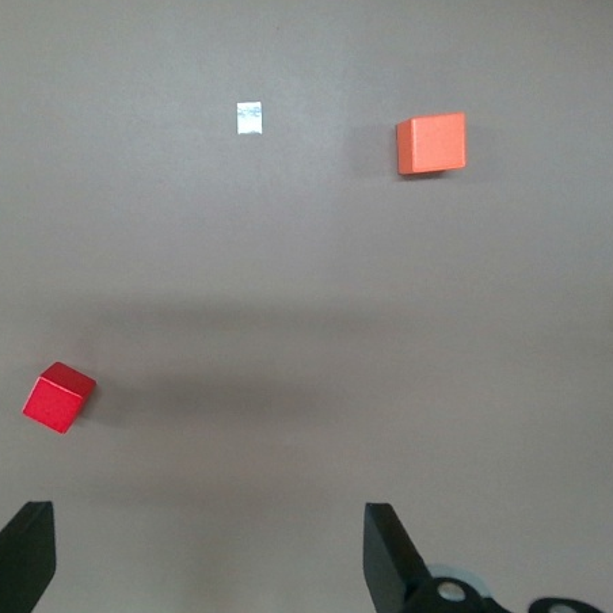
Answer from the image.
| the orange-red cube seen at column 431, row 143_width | 6.3 cm |
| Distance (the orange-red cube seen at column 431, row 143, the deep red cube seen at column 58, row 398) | 44.0 cm |
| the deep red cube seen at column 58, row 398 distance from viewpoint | 53.8 cm |
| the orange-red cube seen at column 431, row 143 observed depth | 48.0 cm |
